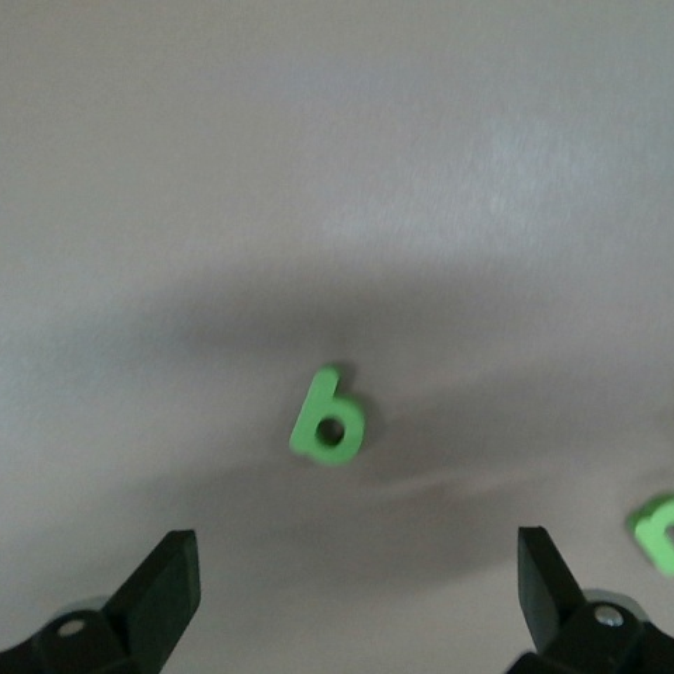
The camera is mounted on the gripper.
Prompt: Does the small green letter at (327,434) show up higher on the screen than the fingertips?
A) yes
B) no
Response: A) yes

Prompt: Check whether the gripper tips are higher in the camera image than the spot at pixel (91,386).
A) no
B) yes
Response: A) no

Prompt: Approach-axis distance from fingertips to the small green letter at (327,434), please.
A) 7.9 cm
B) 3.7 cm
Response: B) 3.7 cm

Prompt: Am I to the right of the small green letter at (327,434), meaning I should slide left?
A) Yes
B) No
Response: A) Yes

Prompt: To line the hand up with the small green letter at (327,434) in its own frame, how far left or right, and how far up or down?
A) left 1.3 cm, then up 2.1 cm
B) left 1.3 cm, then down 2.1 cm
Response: A) left 1.3 cm, then up 2.1 cm

